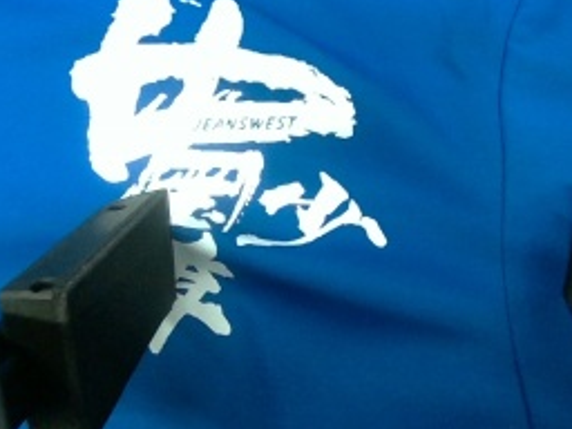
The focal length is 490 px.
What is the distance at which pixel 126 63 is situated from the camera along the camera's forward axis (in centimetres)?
12.7

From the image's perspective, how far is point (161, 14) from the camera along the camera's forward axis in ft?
0.417

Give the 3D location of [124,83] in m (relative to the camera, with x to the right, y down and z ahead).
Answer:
(-0.041, -0.034, 0.126)

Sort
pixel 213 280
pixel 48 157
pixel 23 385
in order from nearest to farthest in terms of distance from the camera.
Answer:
pixel 23 385, pixel 213 280, pixel 48 157

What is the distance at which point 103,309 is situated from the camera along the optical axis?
0.241 feet

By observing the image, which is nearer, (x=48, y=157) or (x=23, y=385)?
(x=23, y=385)

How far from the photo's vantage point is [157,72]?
12.5cm

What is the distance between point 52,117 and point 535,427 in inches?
5.55

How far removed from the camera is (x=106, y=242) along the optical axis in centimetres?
7.6

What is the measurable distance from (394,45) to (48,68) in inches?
3.52

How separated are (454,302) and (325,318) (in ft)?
0.103

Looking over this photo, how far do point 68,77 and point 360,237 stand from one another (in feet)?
0.280

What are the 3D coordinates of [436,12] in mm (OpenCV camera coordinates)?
(39, -52, 120)

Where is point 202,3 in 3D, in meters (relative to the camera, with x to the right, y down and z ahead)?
(-0.022, -0.055, 0.127)

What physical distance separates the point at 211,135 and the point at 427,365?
77mm

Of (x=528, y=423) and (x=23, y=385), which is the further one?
(x=528, y=423)

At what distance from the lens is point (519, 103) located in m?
0.117

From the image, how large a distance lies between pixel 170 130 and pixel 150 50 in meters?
0.023

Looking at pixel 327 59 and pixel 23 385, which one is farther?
pixel 327 59

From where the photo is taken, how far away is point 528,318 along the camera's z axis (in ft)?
0.351

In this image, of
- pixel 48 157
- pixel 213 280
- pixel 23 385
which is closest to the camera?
pixel 23 385

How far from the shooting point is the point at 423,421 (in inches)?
4.48

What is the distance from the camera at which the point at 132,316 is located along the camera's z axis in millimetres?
82
